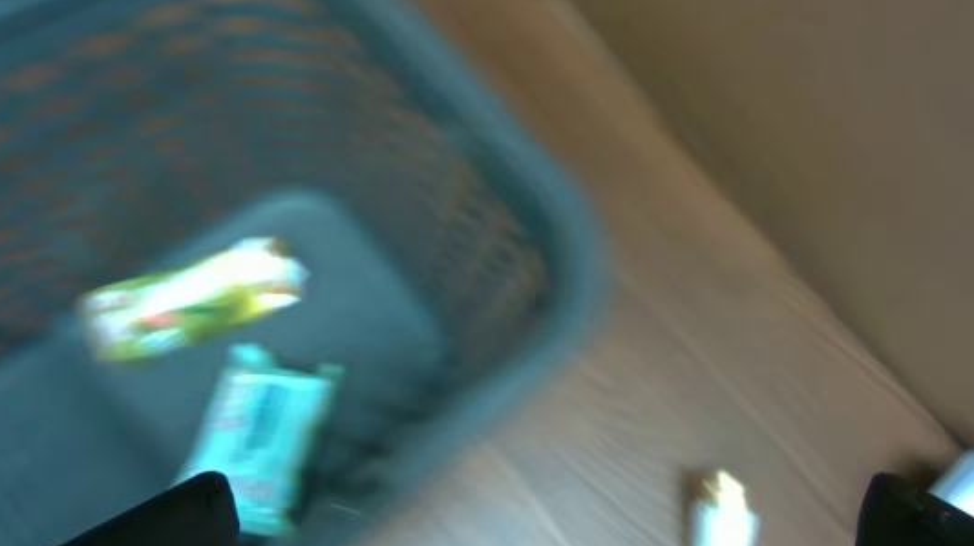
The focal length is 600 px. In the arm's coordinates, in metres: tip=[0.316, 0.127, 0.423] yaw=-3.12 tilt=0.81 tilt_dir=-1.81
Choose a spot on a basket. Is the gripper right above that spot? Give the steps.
Basket: at (200, 106)
Spot straight below the gripper: (398, 493)
Gap right in the picture ≈ -0.155 m
Gap up in the picture ≈ 0.237 m
Picture right, in the arm's axes = (cos(yaw), sin(yaw)) = (cos(-3.12), sin(-3.12)) = (-1.000, -0.022)
Picture up, in the arm's axes = (-sin(yaw), cos(yaw)) = (0.022, -1.000)
Move = gap right · picture right + gap up · picture up = -0.155 · (-1.000, -0.022) + 0.237 · (0.022, -1.000) = (0.160, -0.234) m
Target = tip + move = (0.316, 0.127) + (0.160, -0.234) = (0.476, -0.107) m
Distance to move = √(0.160² + (-0.234)²) = 0.283 m
Lined up (within 0.02 m)? 0.283 ≥ 0.02, so no
